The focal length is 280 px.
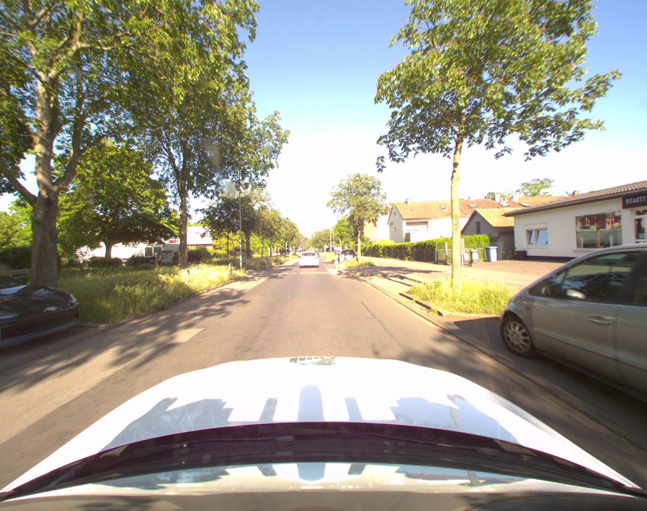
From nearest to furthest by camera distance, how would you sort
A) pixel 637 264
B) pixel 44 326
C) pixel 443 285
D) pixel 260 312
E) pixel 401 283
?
1. pixel 637 264
2. pixel 44 326
3. pixel 260 312
4. pixel 443 285
5. pixel 401 283

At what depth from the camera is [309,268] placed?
24572mm

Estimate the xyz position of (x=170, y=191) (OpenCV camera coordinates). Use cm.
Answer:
(-1134, -463, 2032)

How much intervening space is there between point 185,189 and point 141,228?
13233 mm

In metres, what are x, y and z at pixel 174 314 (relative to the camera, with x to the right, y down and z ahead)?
(-3.83, 1.49, 7.11)

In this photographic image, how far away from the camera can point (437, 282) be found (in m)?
8.88

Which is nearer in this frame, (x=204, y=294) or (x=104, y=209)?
(x=204, y=294)

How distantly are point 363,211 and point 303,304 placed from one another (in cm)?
1562

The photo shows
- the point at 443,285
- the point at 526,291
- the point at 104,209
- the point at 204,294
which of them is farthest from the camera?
the point at 104,209

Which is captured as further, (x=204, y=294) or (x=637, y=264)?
(x=204, y=294)

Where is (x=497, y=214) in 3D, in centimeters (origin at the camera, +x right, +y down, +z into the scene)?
(1448, -345, 2466)

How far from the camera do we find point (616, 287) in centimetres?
287

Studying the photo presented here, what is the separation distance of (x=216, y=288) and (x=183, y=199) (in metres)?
6.51

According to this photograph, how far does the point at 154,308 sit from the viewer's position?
7.47 meters

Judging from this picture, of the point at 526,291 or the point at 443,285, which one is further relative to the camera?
the point at 443,285

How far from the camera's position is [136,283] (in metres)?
8.44

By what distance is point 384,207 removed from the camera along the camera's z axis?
26166 millimetres

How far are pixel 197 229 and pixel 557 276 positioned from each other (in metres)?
68.1

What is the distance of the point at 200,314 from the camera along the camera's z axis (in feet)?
23.7

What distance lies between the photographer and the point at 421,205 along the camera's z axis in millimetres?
47264

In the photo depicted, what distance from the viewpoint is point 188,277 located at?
10610 mm

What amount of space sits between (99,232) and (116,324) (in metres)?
21.8

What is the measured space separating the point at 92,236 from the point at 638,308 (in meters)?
26.2
